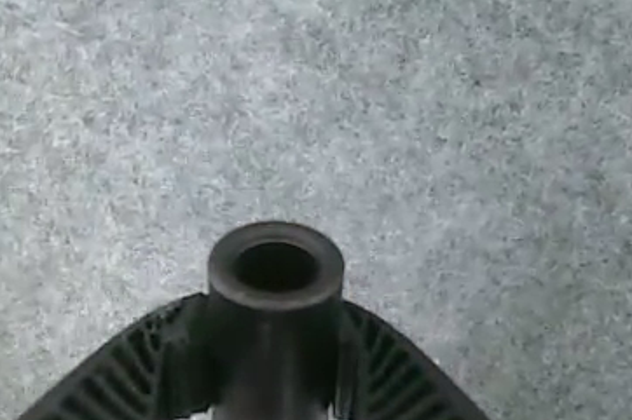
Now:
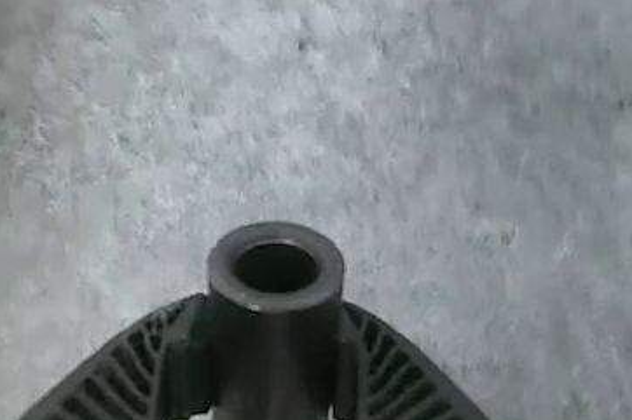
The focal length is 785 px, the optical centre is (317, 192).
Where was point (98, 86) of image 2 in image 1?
[43, 75]
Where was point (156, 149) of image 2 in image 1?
[125, 121]
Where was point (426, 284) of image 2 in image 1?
[446, 178]
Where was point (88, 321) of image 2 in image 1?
[124, 313]
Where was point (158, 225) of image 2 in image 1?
[155, 199]
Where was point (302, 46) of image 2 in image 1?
out of view
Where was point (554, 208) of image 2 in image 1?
[559, 57]
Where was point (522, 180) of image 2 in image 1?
[517, 37]
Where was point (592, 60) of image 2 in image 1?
out of view
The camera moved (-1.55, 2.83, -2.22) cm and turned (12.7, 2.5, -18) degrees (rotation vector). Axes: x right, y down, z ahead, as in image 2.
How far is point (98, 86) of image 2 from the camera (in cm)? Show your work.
In image 1: (43, 75)
Lens distortion: small
Without the rotation = (43, 75) rotated by (-12.7, -2.5, 18) degrees = (33, 163)
Parallax in y = 163 - 86 = 77 px
Pixels from centre = 163 - 192 = -29 px
Depth = (focal length * move down - pixels from centre * move ahead) / parallax = (785 * 2.83 - (-29) * (-2.22)) / 77 = (2221.55 - 64.38) / 77 = 2157.17 / 77 = 28.0 cm
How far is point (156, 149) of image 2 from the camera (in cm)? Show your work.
In image 1: (125, 121)
Lens distortion: small
Without the rotation = (125, 121) rotated by (-12.7, -2.5, 18) degrees = (94, 231)
Parallax in y = 231 - 149 = 82 px
Pixels from centre = 231 - 192 = 39 px
Depth = (focal length * move down - pixels from centre * move ahead) / parallax = (785 * 2.83 - 39 * (-2.22)) / 82 = (2221.55 - (-86.58)) / 82 = 2308.13 / 82 = 28.1 cm
